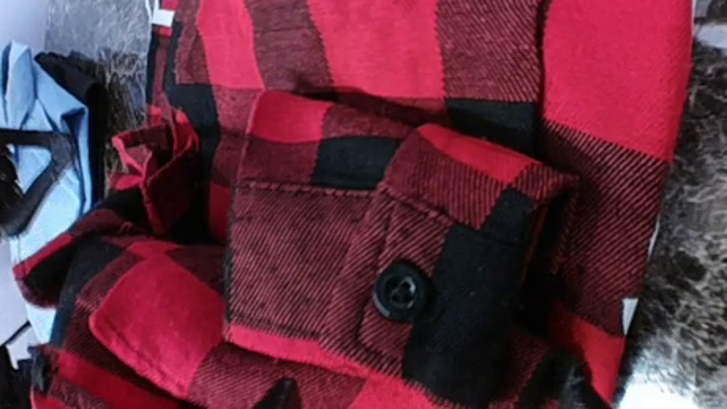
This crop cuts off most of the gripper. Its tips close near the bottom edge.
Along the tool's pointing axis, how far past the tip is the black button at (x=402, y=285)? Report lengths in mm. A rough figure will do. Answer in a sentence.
It's 20 millimetres.
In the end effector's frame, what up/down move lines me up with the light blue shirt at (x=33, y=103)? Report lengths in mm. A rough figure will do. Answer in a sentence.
The gripper's vertical error to the light blue shirt at (x=33, y=103), expressed in its own frame, is 39 millimetres down.
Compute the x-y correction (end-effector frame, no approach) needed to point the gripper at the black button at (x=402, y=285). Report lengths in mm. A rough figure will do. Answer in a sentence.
Shift it 6 millimetres to the left and 13 millimetres up.
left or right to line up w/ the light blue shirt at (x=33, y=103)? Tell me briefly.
Left.
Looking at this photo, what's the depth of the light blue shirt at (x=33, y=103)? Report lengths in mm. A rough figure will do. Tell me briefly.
Estimated at 333 millimetres.
